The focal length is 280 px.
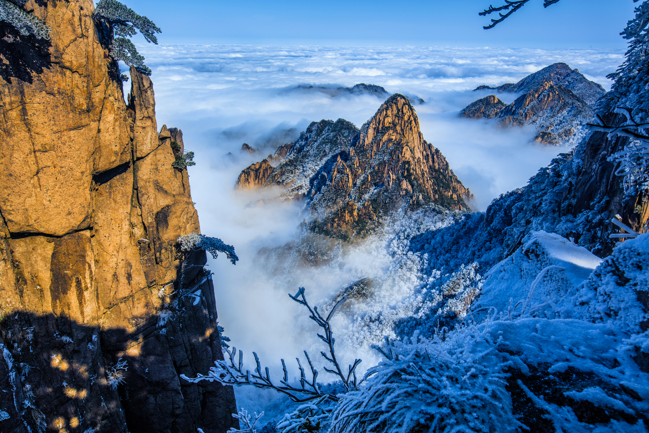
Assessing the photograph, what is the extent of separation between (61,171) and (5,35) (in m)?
3.53

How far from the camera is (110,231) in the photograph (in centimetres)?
1028

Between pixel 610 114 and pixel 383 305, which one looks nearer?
pixel 610 114

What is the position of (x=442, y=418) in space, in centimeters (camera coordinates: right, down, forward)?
(74, 127, 175)

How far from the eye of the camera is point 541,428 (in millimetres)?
1596

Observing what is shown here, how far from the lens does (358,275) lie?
5397 centimetres

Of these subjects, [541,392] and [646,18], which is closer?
[541,392]

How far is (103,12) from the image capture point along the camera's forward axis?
30.3 feet

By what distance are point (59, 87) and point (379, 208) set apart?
56489 millimetres

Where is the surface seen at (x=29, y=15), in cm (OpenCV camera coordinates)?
(-756, -516, 715)

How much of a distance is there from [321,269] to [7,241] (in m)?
53.0

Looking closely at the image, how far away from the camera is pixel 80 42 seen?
329 inches

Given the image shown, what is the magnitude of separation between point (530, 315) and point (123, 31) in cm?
1397

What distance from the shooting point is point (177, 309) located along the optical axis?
12.7m

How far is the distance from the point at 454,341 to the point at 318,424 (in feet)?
4.86

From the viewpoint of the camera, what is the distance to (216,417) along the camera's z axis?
14047 mm

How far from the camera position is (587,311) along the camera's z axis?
2.27 m

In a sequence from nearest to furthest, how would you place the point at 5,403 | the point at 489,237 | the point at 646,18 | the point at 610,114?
the point at 646,18, the point at 5,403, the point at 610,114, the point at 489,237

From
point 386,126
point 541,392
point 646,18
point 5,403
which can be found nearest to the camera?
point 541,392

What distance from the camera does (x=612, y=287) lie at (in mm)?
2137

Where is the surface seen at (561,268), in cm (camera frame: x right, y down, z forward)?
(251, 55, 295)

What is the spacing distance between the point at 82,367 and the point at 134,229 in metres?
4.95
